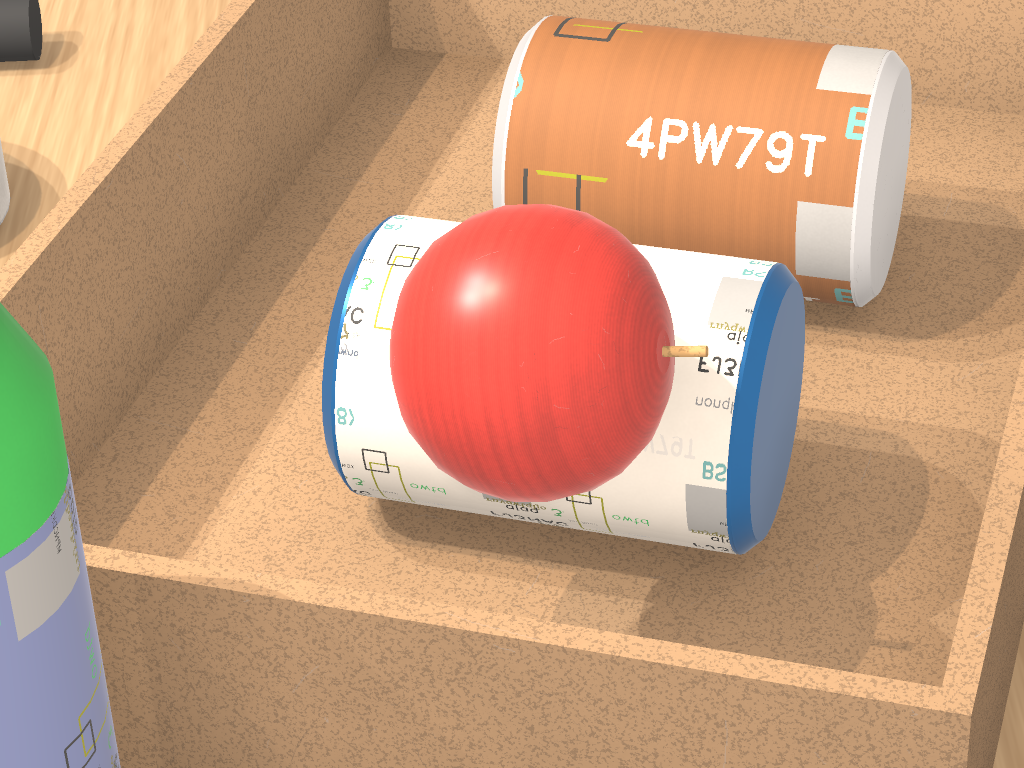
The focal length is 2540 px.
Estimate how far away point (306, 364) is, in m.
0.729
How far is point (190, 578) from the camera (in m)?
0.536
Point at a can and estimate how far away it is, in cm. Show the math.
Location: (714, 144)
Endpoints: (495, 131), (904, 182)
Apparent size = sqrt((904 - 495)**2 + (182 - 131)**2) = 412 px
Physical size ~ 12.3 cm
Distance = focal length * physical size / apparent size = 2540 * 12.3 / 412 = 75.8 cm
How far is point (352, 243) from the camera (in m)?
0.782
